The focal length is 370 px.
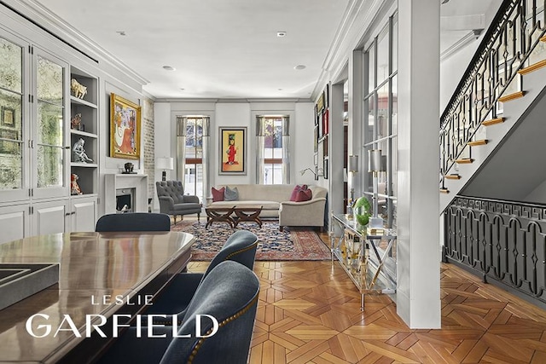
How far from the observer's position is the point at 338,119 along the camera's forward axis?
20.3 feet

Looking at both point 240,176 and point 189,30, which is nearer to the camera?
point 189,30

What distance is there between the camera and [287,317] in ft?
8.91

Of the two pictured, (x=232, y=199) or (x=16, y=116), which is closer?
(x=16, y=116)

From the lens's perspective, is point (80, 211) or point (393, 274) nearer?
point (393, 274)

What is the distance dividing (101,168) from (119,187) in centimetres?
52

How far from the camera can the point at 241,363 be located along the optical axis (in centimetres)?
67

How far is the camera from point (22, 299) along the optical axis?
913mm

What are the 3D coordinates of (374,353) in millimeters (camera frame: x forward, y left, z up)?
(2164, -595, -1009)

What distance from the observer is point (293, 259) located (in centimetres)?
454

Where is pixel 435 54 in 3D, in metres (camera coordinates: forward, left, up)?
(2.53, -1.12, 0.88)

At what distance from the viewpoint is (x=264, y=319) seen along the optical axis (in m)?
2.68

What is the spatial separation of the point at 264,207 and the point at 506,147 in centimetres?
532

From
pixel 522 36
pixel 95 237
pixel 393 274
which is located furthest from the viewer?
pixel 393 274

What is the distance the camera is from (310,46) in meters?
5.42

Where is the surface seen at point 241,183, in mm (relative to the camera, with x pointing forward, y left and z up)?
(9203, 801, -43)

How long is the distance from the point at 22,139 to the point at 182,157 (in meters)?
5.46

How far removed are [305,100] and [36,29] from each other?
617 centimetres

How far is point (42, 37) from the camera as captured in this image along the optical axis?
417 centimetres

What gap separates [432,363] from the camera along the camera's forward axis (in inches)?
80.0

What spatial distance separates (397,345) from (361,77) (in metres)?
3.19

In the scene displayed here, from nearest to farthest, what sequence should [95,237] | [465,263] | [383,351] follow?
[95,237] → [383,351] → [465,263]

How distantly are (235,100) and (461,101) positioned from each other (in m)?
6.08
